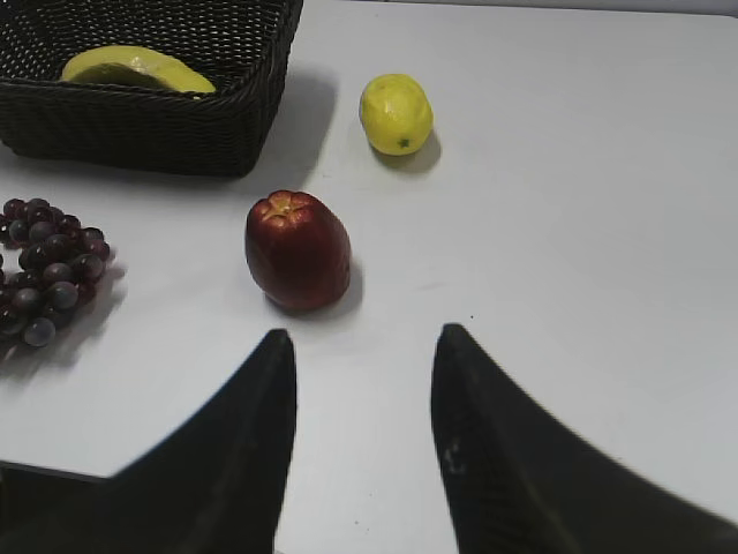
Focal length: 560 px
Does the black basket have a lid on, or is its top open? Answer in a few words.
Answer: Its top is open
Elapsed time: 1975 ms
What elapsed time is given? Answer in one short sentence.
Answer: The elapsed time is 1975 ms.
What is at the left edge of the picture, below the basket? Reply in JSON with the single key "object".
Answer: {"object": "bunch of grapes"}
The lemon at <397, 112> from the red apple at <299, 249>, distance? Give it in millimetres.
Answer: 176
Is the lemon at <397, 112> farther from the camera than the grapes at <49, 272>, or is it the other way around?
Answer: lemon
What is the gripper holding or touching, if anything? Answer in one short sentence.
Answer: The gripper isn't holding or touching anything.
